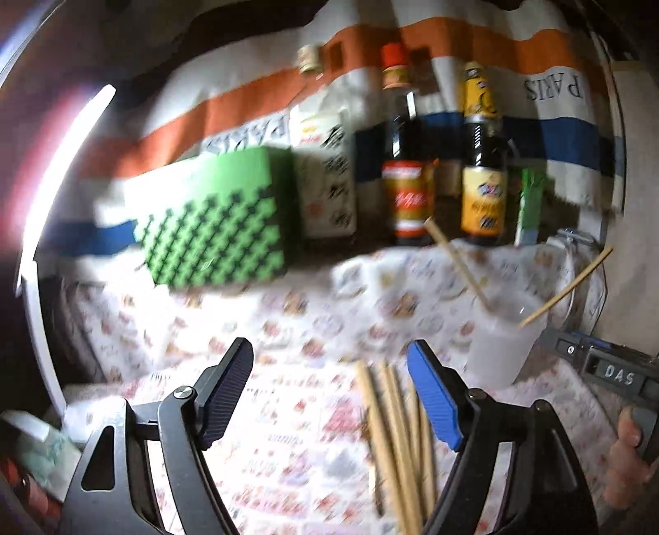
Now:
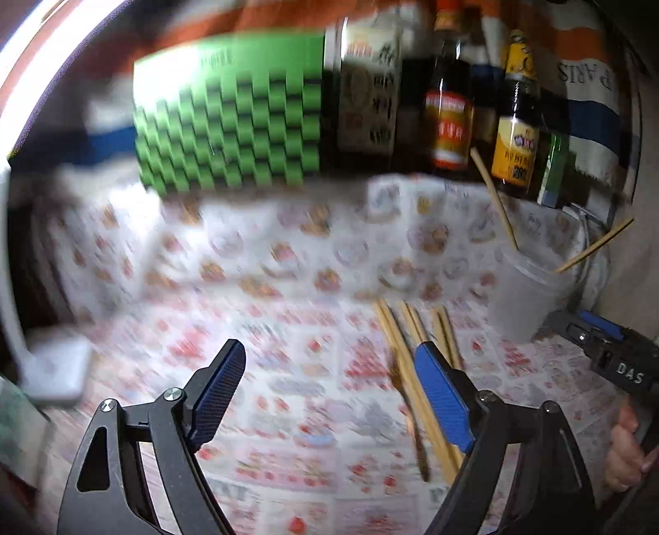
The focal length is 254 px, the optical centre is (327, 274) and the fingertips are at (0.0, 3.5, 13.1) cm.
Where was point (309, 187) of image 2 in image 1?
[282, 278]
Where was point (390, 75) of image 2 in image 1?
[341, 158]
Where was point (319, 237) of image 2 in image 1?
[298, 316]
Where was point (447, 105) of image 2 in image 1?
[403, 174]
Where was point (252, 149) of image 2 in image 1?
[226, 255]
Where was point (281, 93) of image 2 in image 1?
[241, 208]
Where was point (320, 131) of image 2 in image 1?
[280, 233]
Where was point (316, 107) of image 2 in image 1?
[270, 217]
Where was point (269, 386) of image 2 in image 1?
[261, 438]
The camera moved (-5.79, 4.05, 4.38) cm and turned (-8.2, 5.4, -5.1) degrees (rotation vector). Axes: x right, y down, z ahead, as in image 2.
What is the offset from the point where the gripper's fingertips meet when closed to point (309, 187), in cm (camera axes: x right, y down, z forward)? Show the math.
Match in image 1: (282, 278)
Lens distortion: small
With the camera's turn undone = (282, 278) rotated by (8.2, -5.4, 5.1) degrees = (258, 236)
Disparity in x = 258 - 309 = -51 px
Pixels from centre = 258 - 327 = -69 px
Depth = (focal length * move right - pixels from centre * move ahead) / disparity = (254 * (-5.79) - (-69) * 4.38) / (-51) = (-1470.66 - (-302.22)) / (-51) = -1168.44 / (-51) = 22.9 cm
Right of the camera ≈ -1.7 cm
Down from the camera ≈ -8.2 cm
Offset = (right, down, depth) - fingertips = (-1.7, -8.2, 22.9) - (0.0, 3.5, 13.1) = (-1.7, -11.7, 9.8) cm
If I closed now, would that point be between the fingertips? no
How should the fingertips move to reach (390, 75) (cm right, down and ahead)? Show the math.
Match in image 1: (341, 158)
Lens distortion: too large to triangulate
Depth ≈ 18.9 cm
Right of the camera ≈ 6.3 cm
Down from the camera ≈ -19.8 cm
Offset = (right, down, depth) - fingertips = (6.3, -19.8, 18.9) - (0.0, 3.5, 13.1) = (6.3, -23.3, 5.8) cm
If I closed now, would that point be between the fingertips? no
